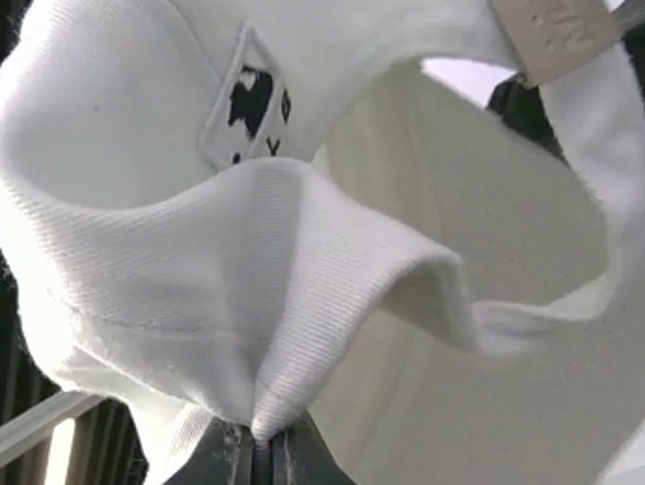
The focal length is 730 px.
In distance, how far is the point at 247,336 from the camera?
120 mm

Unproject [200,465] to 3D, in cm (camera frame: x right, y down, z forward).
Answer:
(-1.8, 3.2, 10.2)

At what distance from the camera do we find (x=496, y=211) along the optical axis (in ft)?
0.593

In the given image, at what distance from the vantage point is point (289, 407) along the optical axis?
0.381 ft

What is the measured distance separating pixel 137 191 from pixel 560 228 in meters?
0.108

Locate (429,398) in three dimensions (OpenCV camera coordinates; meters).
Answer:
(0.024, 0.035, 0.165)

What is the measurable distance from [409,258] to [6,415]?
3.025 meters

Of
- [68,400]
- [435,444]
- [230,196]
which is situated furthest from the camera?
[68,400]

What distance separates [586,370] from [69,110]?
137mm

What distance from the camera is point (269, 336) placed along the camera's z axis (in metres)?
0.121

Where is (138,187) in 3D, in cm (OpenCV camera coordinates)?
(-3.2, -1.0, 12.9)

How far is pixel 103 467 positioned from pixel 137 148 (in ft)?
12.976

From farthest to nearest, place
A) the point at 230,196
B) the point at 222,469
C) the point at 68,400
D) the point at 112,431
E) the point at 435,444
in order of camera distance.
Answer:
the point at 112,431, the point at 68,400, the point at 435,444, the point at 230,196, the point at 222,469

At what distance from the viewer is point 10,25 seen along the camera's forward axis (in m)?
2.082

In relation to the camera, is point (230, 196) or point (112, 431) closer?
point (230, 196)

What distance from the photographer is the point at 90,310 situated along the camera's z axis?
4.49 inches

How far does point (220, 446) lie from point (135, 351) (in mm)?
21

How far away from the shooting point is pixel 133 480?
13.459 feet

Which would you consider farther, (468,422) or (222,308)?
(468,422)

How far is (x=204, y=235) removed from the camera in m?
0.120

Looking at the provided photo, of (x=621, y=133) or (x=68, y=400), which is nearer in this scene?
(x=621, y=133)

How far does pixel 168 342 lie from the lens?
0.116 m

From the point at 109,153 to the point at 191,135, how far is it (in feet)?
0.053
